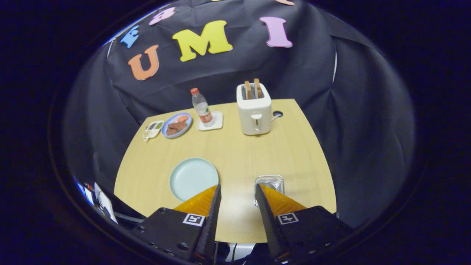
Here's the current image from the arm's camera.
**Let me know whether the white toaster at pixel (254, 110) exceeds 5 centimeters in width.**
yep

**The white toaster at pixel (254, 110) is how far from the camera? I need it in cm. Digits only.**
39.5

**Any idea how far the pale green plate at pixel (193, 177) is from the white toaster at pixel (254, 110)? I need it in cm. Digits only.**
36.1

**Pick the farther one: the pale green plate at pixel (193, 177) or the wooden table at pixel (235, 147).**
wooden table

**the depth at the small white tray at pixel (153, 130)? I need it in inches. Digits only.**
24.1

